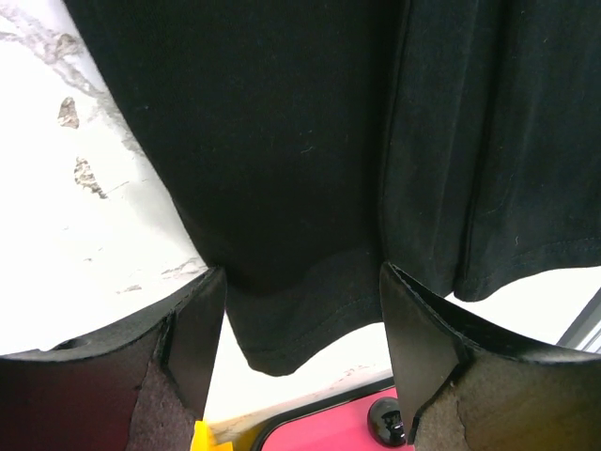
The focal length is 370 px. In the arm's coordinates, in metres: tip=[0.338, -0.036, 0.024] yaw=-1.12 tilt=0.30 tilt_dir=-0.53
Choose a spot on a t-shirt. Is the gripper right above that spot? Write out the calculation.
T-shirt: pixel (282, 141)
Spot straight below the gripper: (296, 256)
Offset right in the image ≈ -0.004 m
Offset up in the image ≈ 0.054 m
Image right, in the arm's axes = (cos(yaw), sin(yaw)) = (cos(-1.12), sin(-1.12)) = (0.436, -0.900)
Image up, in the arm's axes = (-sin(yaw), cos(yaw)) = (0.900, 0.436)
Move = offset right × image right + offset up × image up = -0.004 × (0.436, -0.900) + 0.054 × (0.900, 0.436) = (0.047, 0.027) m
New position = tip + move = (0.338, -0.036) + (0.047, 0.027) = (0.385, -0.009) m
Distance to move = √(0.047² + 0.027²) = 0.054 m
Lined up (within 0.02 m)? 0.054 ≥ 0.02, so no
